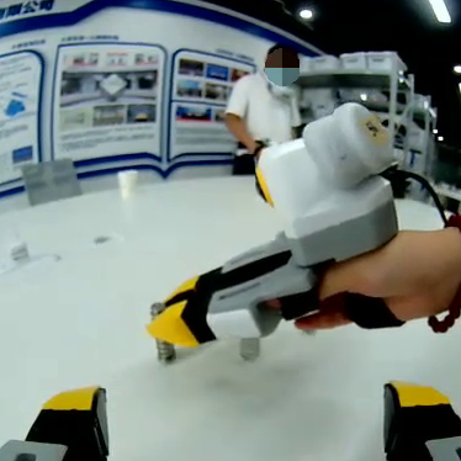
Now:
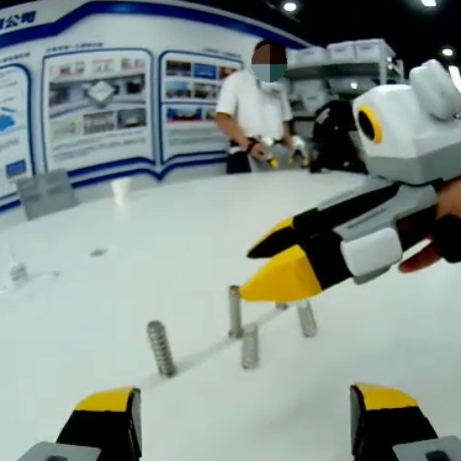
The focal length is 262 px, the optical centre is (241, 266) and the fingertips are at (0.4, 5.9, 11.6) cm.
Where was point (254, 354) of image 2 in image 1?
[254, 346]
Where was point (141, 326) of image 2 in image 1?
[143, 307]
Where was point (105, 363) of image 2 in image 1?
[101, 346]
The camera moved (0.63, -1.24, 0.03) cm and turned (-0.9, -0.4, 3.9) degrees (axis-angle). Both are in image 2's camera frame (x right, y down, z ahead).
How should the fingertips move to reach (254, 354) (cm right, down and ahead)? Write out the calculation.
In image 1: (254, 346)
Lens distortion: small
Without the rotation = (254, 346) rotated by (0.9, 0.4, -3.9) degrees = (261, 340)
Shift in y = 340 - 354 = -14 px
Pixels from centre = 340 - 266 = 74 px
Depth = (focal length · move down - pixels from centre · move ahead) / shift = (262 · (-1.24) - 74 · 0.03) / (-14) = (-324.88 - 2.22) / (-14) = -327.1 / (-14) = 23.4 cm
Right of the camera ≈ 1.3 cm
Down from the camera ≈ 8.3 cm
Offset = (right, down, depth) - fingertips = (1.3, 8.3, 23.4) - (0.4, 5.9, 11.6) = (0.9, 2.4, 11.8) cm
If I closed now, would that point be between the fingertips? no
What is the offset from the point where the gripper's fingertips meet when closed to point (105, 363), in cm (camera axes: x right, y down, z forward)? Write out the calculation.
In image 1: (101, 346)
Lens distortion: too large to triangulate
Depth ≈ 22.4 cm
Right of the camera ≈ -13.6 cm
Down from the camera ≈ 9.7 cm
Offset = (right, down, depth) - fingertips = (-13.6, 9.7, 22.4) - (0.4, 5.9, 11.6) = (-14.0, 3.8, 10.8) cm
If I closed now, would that point be between the fingertips? no
